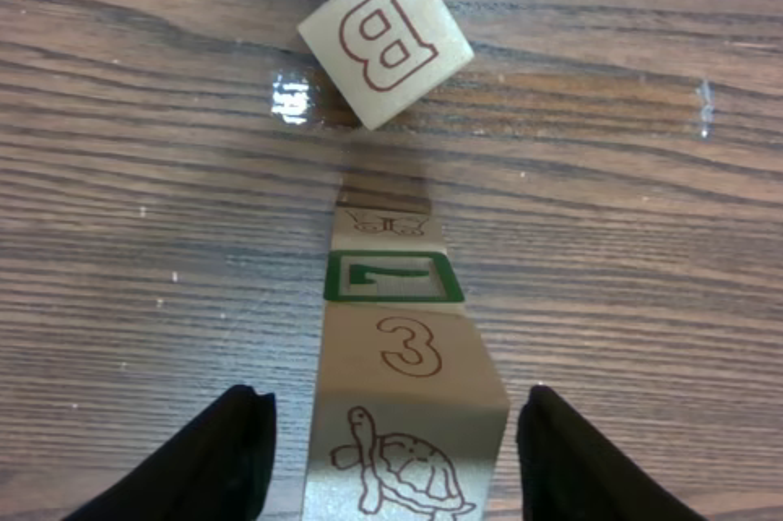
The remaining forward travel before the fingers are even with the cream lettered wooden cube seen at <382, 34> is 54 mm.
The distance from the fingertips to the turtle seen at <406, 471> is 14 mm.
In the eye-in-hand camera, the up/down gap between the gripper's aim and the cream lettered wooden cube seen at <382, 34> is 59 mm up.
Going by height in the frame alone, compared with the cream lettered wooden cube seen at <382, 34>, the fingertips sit lower.
